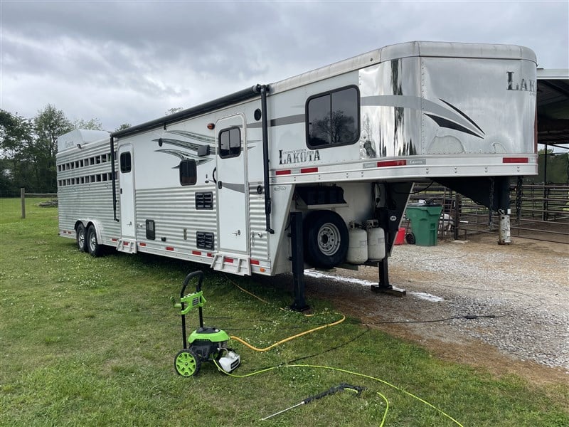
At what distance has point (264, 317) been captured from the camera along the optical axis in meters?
6.10

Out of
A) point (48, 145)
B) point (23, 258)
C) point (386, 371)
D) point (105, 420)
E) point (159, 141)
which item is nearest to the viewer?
point (105, 420)

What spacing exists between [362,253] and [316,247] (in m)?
0.79

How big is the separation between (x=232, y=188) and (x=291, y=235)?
1296 millimetres

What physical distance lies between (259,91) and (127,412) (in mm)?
4228

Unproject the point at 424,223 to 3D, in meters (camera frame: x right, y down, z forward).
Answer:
(3.96, 0.29, 12.45)

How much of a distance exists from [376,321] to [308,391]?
87.6 inches

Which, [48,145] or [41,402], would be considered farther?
[48,145]

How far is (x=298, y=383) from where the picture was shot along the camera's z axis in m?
4.10

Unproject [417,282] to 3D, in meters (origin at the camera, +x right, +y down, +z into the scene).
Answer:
(2.46, 1.27, 8.17)

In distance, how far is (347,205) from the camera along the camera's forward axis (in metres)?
6.59

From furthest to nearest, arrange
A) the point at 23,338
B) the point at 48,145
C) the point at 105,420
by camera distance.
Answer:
the point at 48,145 > the point at 23,338 > the point at 105,420

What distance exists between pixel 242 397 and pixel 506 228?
11.9ft

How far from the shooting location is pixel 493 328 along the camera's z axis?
5.60 meters

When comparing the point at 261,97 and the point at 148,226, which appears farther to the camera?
the point at 148,226

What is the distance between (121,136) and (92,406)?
698cm

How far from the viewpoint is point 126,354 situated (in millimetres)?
4902

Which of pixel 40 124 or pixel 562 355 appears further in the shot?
pixel 40 124

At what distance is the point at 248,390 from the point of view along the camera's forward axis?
4.03 metres

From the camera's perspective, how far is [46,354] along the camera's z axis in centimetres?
491

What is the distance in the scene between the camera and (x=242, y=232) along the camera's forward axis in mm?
6566

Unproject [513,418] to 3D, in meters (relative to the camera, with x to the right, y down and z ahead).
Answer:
(1.79, 1.60, 3.45)

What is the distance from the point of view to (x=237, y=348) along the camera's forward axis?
4.99 meters
